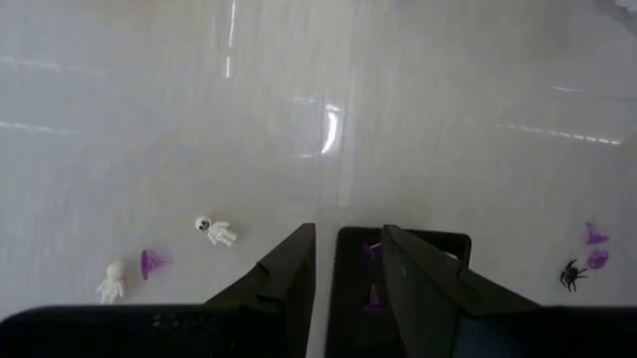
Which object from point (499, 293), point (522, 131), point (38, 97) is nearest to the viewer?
point (499, 293)

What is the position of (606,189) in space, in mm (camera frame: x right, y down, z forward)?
(312, 8, 349)

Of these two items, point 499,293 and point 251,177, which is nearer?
point 499,293

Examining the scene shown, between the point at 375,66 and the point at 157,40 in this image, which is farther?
the point at 375,66

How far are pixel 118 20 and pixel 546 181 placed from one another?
0.42 metres

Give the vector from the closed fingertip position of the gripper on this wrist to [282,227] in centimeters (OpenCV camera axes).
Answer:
(-4.5, 2.1, 17.6)

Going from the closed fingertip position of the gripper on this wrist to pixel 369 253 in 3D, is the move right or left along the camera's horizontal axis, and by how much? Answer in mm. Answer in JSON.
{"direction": "right", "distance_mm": 35}

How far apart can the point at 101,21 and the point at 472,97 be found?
1.067 ft

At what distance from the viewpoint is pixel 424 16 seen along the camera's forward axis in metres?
0.29

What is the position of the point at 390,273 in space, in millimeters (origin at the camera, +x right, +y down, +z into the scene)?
(20, 27, 94)

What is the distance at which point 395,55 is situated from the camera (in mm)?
292

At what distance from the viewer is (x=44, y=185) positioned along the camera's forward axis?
0.813ft

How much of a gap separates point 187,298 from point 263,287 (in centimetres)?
24.8

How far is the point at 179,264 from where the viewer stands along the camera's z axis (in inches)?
10.68

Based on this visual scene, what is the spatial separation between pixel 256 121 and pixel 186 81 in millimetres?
64

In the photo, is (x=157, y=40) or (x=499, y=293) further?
(x=157, y=40)

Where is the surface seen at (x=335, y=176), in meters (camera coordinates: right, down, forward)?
(0.013, -0.005, 0.291)

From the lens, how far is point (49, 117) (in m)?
0.24

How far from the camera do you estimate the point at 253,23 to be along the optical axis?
26.7 cm

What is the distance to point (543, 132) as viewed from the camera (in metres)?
0.33

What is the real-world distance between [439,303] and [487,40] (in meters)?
0.32

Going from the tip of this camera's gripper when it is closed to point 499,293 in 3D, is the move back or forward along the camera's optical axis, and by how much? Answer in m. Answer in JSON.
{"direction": "back", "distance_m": 0.047}

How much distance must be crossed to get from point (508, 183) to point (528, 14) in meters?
0.17

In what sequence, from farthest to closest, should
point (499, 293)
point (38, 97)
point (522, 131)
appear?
1. point (522, 131)
2. point (38, 97)
3. point (499, 293)

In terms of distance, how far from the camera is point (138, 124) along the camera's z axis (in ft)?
0.84

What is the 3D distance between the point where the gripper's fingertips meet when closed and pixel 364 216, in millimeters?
192

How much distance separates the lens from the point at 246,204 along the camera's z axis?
0.28 m
